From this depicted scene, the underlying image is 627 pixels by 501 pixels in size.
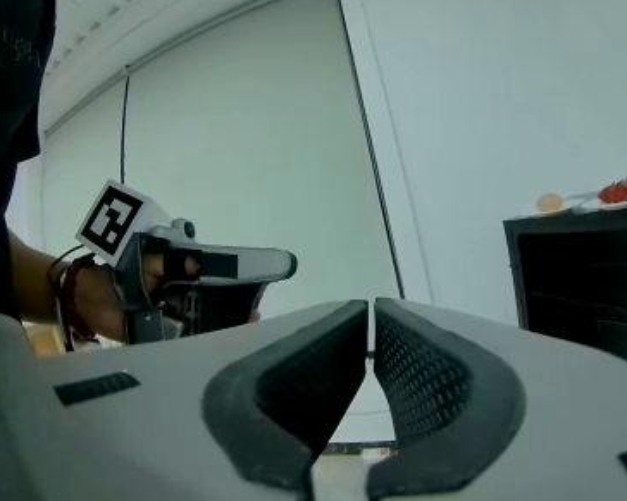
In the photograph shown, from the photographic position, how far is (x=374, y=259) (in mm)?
1179

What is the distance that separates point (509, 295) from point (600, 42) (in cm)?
111.1

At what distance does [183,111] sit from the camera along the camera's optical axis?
1.462 m

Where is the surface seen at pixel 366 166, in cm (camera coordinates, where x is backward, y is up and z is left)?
(-111.1, 37.5, -23.0)

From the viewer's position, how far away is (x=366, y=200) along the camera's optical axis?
44.94 inches

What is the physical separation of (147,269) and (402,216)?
86.3cm

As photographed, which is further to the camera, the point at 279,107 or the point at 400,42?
the point at 279,107

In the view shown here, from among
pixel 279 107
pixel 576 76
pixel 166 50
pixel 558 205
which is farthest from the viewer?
pixel 166 50

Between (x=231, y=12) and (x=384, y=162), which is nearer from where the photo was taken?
(x=384, y=162)

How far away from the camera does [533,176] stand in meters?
0.732

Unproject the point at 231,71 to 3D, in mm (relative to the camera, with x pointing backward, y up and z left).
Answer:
(-1299, 998, 533)

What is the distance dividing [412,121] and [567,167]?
0.667 m

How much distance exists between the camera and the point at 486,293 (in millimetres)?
875

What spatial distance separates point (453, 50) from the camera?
75.0 cm

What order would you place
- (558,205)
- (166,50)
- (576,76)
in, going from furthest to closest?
(166,50) > (576,76) > (558,205)

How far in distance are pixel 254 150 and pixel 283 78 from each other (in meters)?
0.418

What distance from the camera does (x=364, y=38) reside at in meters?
0.873

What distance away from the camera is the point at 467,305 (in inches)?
35.70

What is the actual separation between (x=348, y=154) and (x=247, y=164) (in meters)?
0.556

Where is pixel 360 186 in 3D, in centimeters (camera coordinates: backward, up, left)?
(-113.8, 28.3, -20.9)

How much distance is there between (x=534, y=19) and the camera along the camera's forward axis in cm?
56.9

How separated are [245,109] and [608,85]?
1.772m

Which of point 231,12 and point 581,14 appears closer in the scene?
point 581,14
